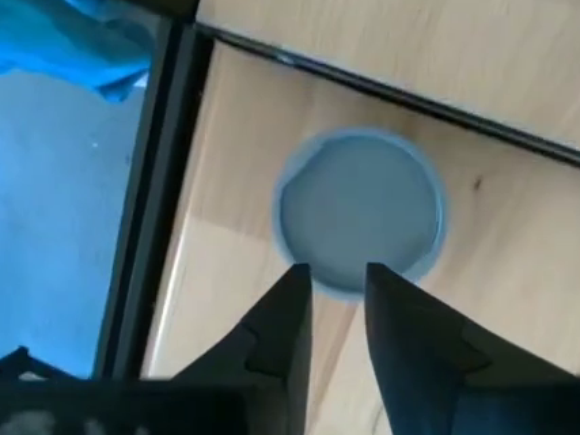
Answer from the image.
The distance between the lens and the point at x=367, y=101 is 0.183 meters.
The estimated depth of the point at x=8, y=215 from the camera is 1.213 meters.
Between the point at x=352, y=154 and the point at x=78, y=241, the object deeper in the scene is the point at x=78, y=241.
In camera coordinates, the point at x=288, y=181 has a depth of 0.169 meters.
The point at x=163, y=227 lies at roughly 0.222 meters from the camera.
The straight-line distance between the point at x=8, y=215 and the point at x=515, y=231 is 1.350 meters.
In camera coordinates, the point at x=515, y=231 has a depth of 0.178 meters.
